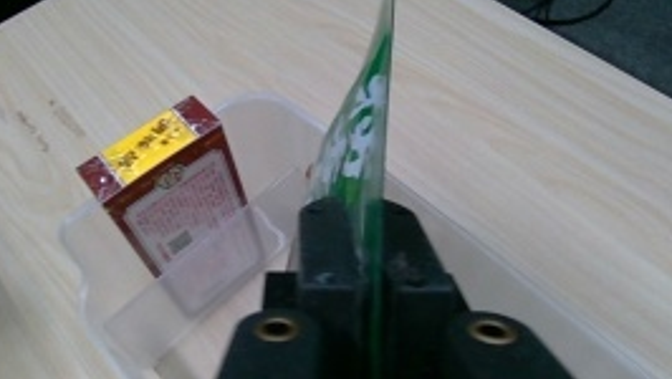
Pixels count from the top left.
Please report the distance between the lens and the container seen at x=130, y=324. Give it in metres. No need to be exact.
0.26 m
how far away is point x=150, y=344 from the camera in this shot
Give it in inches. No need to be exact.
11 in
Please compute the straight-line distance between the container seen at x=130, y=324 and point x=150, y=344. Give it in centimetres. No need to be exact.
3 cm
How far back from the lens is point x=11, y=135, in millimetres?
392 mm
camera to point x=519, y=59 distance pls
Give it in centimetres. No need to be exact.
41 cm
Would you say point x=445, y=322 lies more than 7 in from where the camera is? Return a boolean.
false
